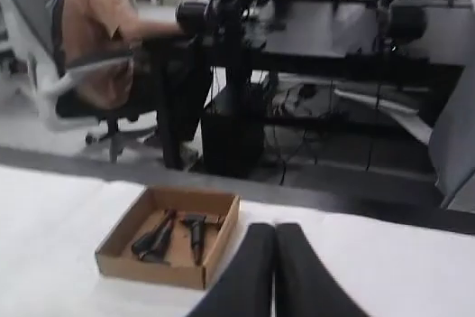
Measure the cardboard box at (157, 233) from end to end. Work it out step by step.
Physical size ≈ 16.1 cm
Edge pixels: (114, 228), (227, 243)
Size in the image = √((227 − 114)² + (243 − 228)²) = 114 px
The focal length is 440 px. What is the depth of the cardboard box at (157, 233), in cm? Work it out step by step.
Depth = focal length × physical size ÷ size in the image = 440 × 16.1 ÷ 114 = 62.1 cm
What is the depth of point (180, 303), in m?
0.561
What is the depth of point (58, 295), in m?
0.570
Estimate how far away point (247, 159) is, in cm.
213.7
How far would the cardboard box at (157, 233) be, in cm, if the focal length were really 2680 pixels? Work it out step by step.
Depth = focal length × physical size ÷ size in the image = 2680 × 16.1 ÷ 114 = 378.5 cm
